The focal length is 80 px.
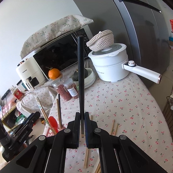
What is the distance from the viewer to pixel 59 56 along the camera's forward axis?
0.576 m

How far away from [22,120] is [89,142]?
1035mm

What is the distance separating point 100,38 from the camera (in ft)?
1.193

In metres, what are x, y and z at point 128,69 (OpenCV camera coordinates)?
(0.211, -0.088, 0.368)

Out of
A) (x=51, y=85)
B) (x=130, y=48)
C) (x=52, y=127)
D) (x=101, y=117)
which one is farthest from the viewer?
(x=51, y=85)

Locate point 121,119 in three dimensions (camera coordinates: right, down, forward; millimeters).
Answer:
(142, 127, 285)

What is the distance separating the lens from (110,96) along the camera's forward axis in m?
0.400

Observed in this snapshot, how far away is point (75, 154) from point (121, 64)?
1.502ft

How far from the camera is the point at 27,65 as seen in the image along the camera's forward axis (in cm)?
55.8

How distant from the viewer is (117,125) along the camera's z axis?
273mm

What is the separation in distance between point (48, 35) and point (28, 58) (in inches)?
17.17

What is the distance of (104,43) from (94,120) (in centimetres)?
37.5

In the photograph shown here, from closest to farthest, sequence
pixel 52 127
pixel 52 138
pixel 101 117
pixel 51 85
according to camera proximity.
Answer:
1. pixel 52 138
2. pixel 52 127
3. pixel 101 117
4. pixel 51 85

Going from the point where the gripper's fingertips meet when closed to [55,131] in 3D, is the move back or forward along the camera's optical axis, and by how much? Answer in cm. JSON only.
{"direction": "forward", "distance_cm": 13.2}

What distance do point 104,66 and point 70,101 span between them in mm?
289

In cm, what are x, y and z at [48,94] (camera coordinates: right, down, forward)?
(-34.0, 6.6, 67.0)

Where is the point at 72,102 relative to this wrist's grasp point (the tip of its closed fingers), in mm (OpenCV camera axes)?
(-77, 46, 354)

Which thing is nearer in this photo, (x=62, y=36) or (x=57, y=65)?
(x=62, y=36)

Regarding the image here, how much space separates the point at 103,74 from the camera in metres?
0.464

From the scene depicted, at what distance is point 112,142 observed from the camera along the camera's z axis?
0.060 metres

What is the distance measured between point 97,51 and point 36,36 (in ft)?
1.442

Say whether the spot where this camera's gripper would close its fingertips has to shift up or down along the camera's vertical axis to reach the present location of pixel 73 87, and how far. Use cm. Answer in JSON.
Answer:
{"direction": "up", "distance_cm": 4.2}

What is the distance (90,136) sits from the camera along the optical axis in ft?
0.218

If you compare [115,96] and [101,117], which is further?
[115,96]

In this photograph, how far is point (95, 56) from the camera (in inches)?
15.79

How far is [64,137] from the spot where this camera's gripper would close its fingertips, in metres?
0.064

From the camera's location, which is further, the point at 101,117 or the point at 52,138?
the point at 101,117
